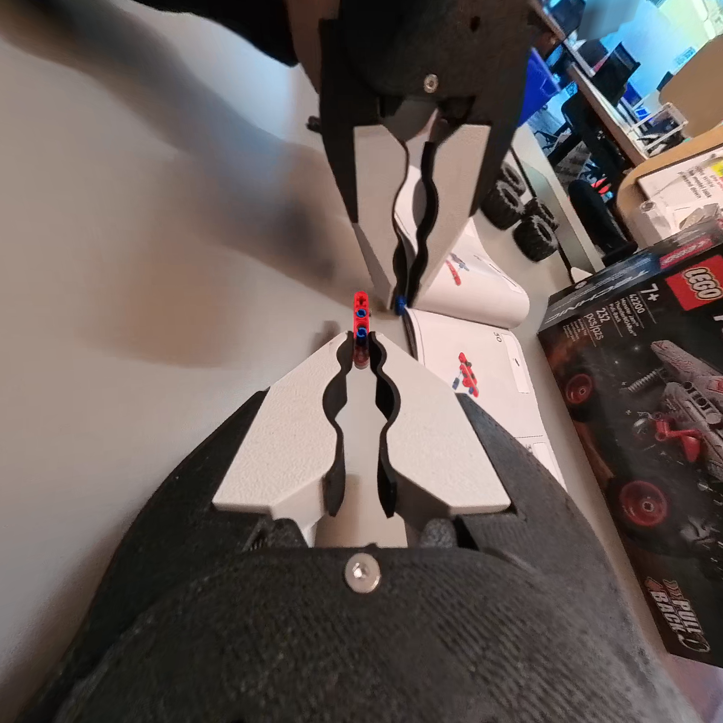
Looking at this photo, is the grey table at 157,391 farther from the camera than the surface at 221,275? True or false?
False.
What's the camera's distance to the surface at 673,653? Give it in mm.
217 millimeters.
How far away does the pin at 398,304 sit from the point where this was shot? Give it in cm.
21.2 centimeters.
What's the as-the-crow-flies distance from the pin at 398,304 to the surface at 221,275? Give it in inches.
4.4 inches.
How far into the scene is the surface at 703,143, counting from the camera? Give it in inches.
13.4 inches.
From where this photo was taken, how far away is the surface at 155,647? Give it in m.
0.042 meters.
